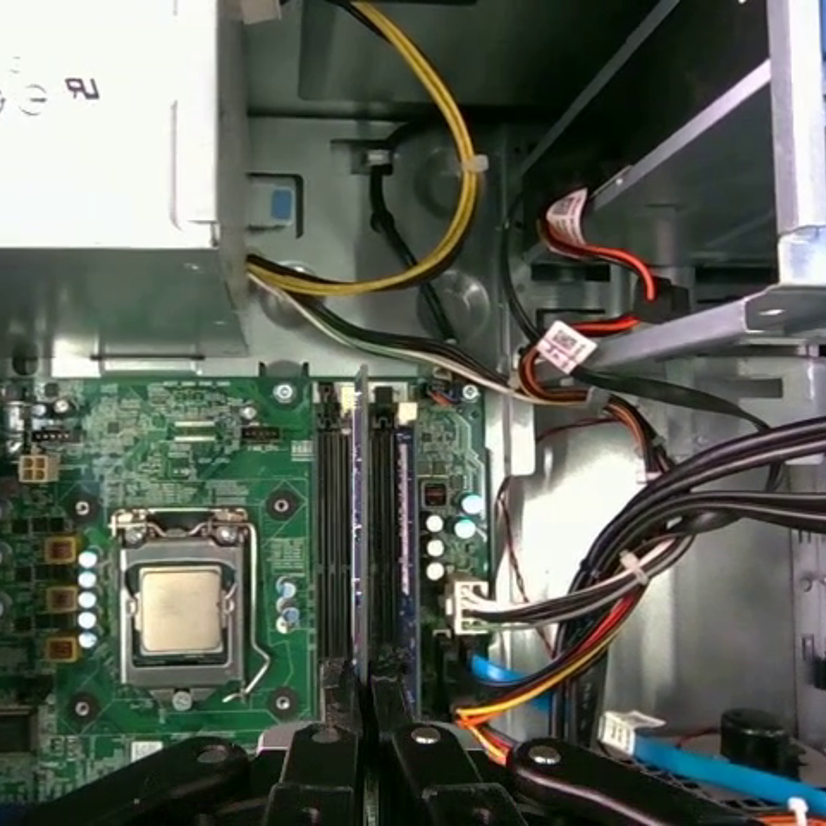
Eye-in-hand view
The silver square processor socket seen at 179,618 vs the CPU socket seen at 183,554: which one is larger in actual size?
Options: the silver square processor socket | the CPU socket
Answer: the CPU socket
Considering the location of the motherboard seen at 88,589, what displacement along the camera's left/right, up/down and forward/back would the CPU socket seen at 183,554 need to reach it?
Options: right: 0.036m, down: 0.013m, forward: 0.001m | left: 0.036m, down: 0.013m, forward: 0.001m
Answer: left: 0.036m, down: 0.013m, forward: 0.001m
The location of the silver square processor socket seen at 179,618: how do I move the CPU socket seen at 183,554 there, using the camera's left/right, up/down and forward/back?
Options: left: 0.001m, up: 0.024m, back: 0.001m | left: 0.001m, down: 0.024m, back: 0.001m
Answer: left: 0.001m, down: 0.024m, back: 0.001m
